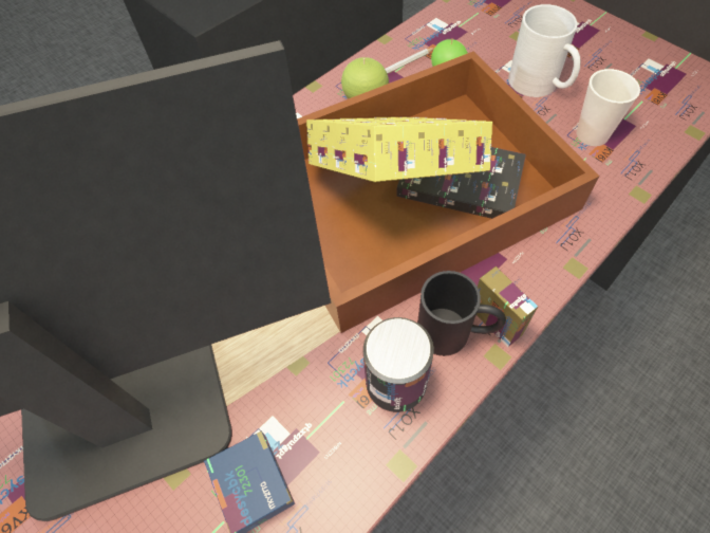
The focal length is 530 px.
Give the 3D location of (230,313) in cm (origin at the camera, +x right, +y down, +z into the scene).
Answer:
(-11.9, 4.6, 52.7)

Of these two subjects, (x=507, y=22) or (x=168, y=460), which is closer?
(x=168, y=460)

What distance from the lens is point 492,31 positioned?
38.82 inches

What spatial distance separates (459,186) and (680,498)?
1032 mm

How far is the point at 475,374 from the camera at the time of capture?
2.113 feet

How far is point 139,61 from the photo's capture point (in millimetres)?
2137

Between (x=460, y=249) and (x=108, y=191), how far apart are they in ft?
1.391

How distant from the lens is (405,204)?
780 millimetres

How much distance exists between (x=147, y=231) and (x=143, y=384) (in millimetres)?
321

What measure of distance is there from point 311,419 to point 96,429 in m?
0.223

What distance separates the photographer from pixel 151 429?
0.622 m

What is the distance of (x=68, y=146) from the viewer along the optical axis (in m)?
0.316

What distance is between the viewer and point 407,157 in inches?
23.67

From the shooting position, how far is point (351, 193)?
2.611ft

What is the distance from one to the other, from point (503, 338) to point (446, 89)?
1.425ft

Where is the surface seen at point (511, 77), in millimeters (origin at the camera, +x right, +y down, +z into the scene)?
(270, -323, 896)

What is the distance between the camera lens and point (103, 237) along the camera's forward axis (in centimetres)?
38.5

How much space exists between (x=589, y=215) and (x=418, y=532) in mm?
857

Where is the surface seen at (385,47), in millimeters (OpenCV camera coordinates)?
(57, -401, 972)
